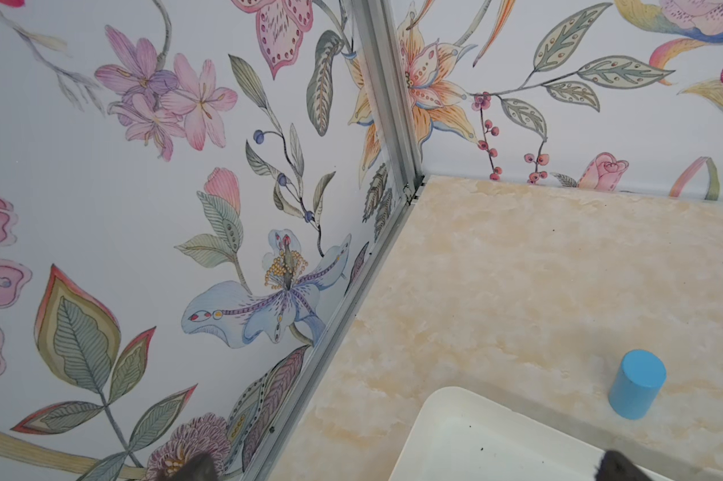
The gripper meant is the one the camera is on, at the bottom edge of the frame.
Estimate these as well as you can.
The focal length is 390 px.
How much lateral travel brings the tool tip in line with the small blue cylinder located at column 641, row 373?
A) left: 17.2 cm
B) right: 17.2 cm
Answer: B)
Along the approach direction, how far must the gripper still advance to reach the small blue cylinder located at column 641, row 373?
A) 15.6 cm
B) 33.9 cm
C) 7.2 cm
D) 73.8 cm
Answer: A)
